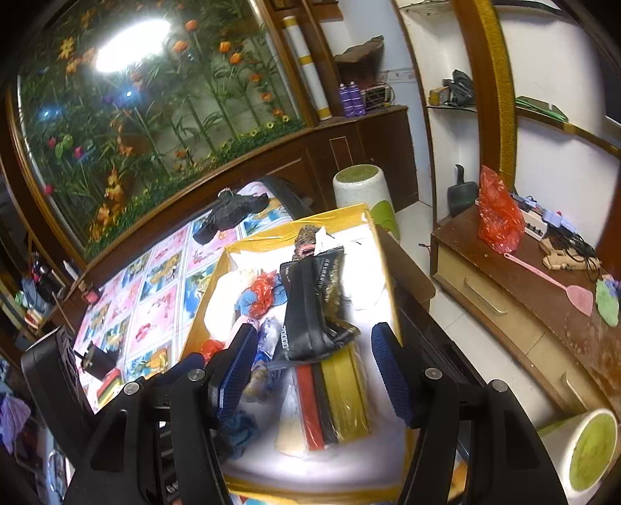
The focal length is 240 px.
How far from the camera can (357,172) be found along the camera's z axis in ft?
4.06

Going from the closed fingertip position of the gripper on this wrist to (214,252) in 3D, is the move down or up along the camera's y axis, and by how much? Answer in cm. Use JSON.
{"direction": "up", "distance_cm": 6.7}

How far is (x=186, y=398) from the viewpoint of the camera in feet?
0.21

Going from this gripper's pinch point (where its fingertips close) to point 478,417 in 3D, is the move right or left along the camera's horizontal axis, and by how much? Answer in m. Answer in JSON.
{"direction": "right", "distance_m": 0.056}

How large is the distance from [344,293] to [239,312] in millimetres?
132

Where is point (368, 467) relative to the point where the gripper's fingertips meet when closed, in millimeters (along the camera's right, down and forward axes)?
(42, 122, 16)

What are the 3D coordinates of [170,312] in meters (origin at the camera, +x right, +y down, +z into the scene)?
(-0.253, 0.081, 0.381)

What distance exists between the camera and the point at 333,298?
24.3cm

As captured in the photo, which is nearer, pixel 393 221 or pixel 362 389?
pixel 362 389

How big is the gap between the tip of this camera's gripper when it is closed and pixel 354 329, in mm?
75

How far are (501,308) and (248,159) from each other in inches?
54.62

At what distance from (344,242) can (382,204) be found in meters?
0.97

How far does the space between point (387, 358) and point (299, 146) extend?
55.95 inches

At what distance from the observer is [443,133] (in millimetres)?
952

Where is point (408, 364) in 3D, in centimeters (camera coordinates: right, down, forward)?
(3.5, 3.7, 8.4)

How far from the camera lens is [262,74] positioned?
1.08 metres

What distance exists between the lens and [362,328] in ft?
0.80

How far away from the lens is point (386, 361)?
0.10 metres

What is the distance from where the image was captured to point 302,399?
0.17 metres

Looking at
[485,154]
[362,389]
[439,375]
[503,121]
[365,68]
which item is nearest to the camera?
[439,375]

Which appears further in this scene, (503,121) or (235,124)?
(235,124)

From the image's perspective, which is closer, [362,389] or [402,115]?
[362,389]

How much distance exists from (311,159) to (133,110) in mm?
1118

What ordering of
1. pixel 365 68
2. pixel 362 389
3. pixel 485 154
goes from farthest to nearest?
pixel 365 68, pixel 485 154, pixel 362 389

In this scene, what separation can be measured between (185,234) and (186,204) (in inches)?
29.16

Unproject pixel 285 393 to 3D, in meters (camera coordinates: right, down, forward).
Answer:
(-0.028, 0.120, 0.214)

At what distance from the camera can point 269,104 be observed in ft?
3.96
